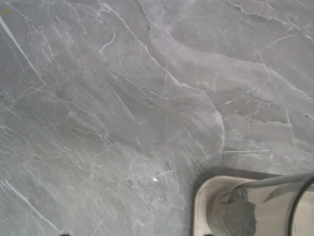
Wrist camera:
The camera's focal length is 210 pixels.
Query: distance from camera to point (137, 201), in inches? No need to be exact.
Result: 10
Query: Roughly how far is point (274, 92) from point (53, 235) in the actual scene, in inches? No need to be exact.
Result: 13
Query: How far away from the viewer does point (254, 124) sit, in inches? No need to be exact.
Result: 12
Query: What's the front-to-back distance from point (53, 235) to point (171, 80), relative to the camera, in inches? No need to be exact.
Result: 3
Query: If I'm looking through this camera, how far away is point (90, 182), in inches? No need to be exact.
Result: 9
